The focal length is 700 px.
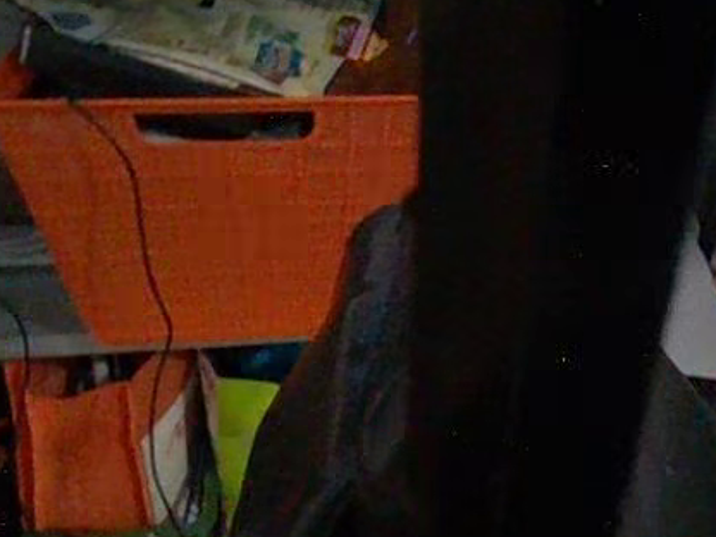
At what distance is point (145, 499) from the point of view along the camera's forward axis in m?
0.639

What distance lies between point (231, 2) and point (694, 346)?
44.1cm

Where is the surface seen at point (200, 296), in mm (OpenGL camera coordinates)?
(-109, -20, -507)

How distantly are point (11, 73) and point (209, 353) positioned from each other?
299mm

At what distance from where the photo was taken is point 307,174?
44.7 cm

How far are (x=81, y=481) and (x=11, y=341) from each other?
14.0cm

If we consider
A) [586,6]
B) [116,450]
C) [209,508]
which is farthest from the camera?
[209,508]

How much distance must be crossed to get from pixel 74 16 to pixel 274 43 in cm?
13.3

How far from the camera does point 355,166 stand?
44.7cm

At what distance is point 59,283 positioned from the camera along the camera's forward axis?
1.967 ft

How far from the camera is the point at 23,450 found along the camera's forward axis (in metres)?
0.602

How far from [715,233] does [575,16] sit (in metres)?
0.627

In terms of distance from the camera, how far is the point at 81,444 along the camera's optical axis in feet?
1.952

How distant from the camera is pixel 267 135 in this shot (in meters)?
0.432

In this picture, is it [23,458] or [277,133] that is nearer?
[277,133]

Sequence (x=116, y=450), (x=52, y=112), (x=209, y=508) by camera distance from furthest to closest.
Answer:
1. (x=209, y=508)
2. (x=116, y=450)
3. (x=52, y=112)

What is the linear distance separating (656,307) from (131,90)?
1.507 ft

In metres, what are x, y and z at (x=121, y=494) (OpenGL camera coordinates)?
(-0.200, -0.192, -0.628)

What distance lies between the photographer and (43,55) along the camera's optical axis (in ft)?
1.492

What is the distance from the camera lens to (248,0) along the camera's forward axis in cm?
54.0

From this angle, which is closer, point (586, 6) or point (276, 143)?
point (586, 6)

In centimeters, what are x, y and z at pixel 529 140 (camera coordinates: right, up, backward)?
(1.1, 0.8, -4.4)

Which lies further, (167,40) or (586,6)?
(167,40)
